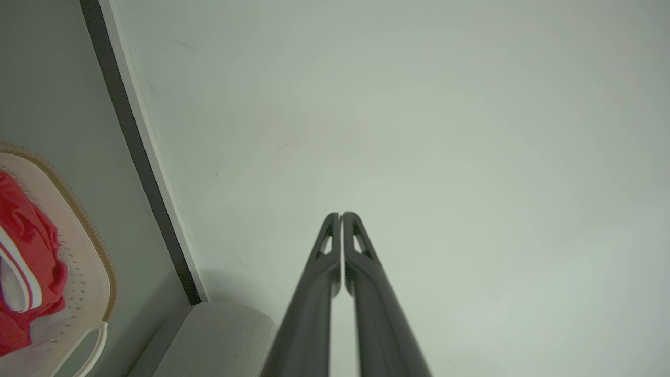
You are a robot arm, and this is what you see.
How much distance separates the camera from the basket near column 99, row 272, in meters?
approx. 0.377 meters
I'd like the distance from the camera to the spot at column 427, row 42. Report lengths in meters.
approx. 0.457 meters
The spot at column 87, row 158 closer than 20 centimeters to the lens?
nope
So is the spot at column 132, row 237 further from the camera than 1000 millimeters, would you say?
nope
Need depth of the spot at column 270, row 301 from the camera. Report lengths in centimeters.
approx. 84.2 centimeters
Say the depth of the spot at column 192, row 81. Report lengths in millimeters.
approx. 517 millimeters
